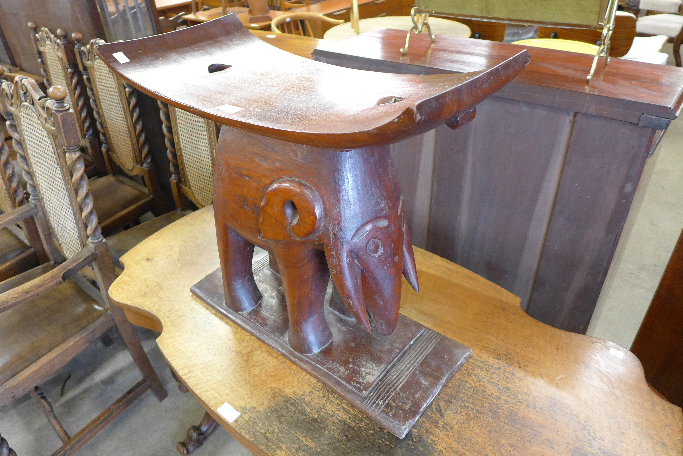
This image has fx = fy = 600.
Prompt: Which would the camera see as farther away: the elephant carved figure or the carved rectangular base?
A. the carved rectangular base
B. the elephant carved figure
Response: A.

